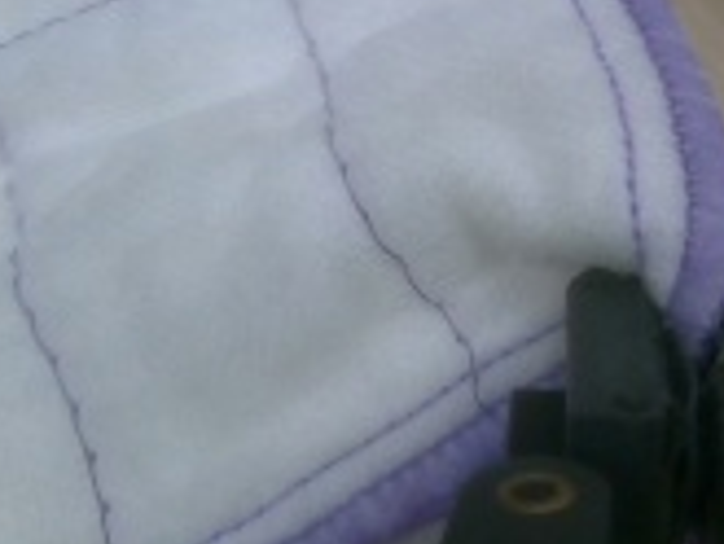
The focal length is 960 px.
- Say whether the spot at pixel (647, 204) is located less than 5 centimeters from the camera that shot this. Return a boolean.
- False
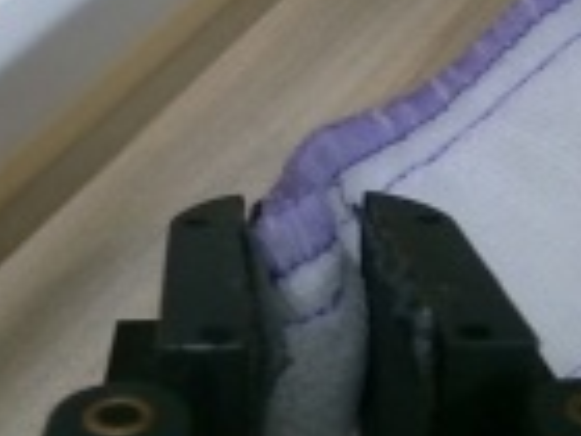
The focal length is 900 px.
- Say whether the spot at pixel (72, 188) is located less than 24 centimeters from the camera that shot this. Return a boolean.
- True
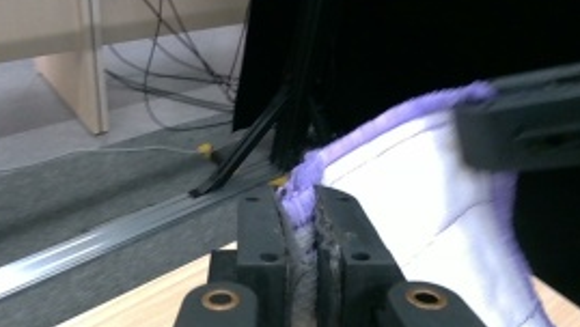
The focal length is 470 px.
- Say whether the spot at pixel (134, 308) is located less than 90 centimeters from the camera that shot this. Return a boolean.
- True
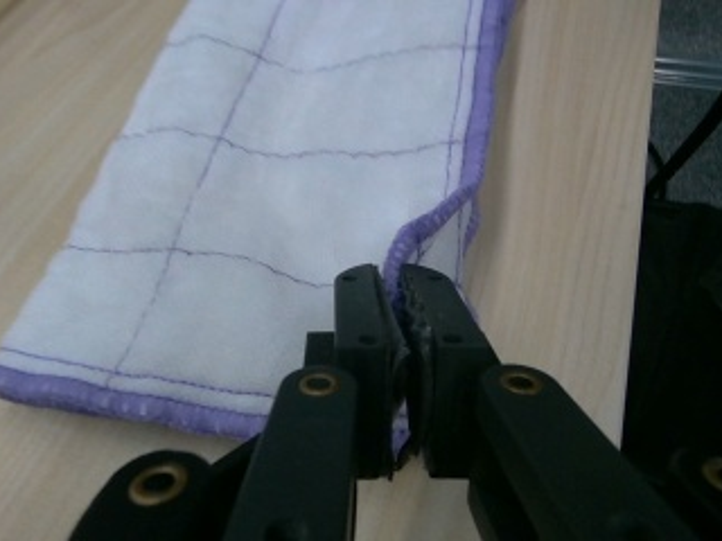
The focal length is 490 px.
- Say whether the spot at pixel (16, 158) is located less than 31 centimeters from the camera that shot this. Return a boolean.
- True
